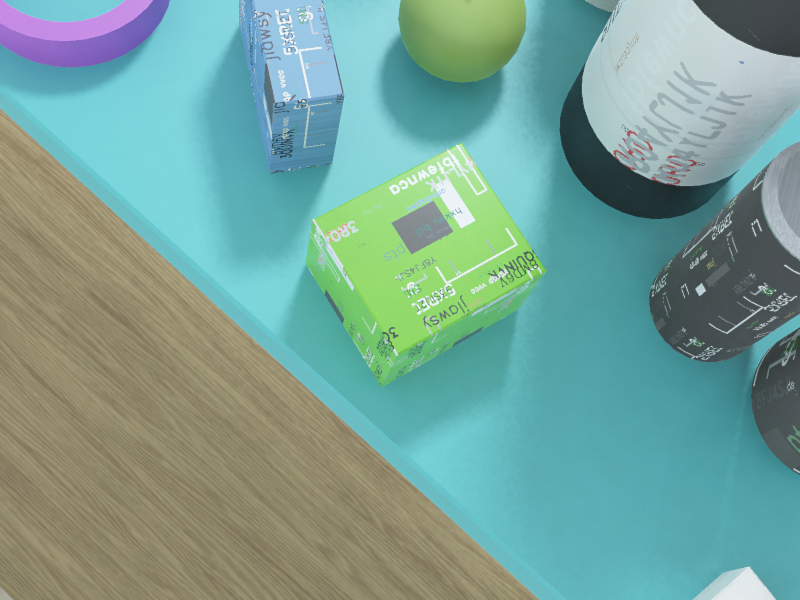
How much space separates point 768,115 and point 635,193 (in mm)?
90

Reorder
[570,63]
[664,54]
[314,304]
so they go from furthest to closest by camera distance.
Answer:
[570,63]
[314,304]
[664,54]

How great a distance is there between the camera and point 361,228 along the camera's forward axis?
0.488 metres

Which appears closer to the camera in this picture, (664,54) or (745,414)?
(664,54)

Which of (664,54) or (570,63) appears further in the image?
(570,63)

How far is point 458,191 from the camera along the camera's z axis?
0.498 metres

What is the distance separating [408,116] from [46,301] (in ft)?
3.171

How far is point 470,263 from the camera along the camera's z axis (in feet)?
1.605

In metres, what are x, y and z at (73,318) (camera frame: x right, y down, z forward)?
(-0.393, 0.022, 1.426)

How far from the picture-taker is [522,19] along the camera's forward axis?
544 mm

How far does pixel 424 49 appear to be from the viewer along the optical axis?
1.775ft

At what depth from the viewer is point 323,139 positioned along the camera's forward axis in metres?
0.526

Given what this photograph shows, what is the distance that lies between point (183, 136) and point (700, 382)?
265 millimetres

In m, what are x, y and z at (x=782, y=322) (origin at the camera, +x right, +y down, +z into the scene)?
(0.158, 0.009, 0.489)

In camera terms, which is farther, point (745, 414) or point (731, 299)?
point (745, 414)

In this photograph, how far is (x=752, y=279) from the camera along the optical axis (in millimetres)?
456

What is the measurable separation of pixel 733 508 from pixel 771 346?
80 mm

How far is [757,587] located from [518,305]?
0.156 m

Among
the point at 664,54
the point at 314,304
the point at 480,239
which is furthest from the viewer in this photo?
the point at 314,304

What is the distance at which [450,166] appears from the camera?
502 mm

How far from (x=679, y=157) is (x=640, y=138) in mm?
18

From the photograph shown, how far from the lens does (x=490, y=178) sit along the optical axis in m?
0.563

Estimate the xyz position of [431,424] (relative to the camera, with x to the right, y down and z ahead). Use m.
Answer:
(0.014, 0.055, 0.523)
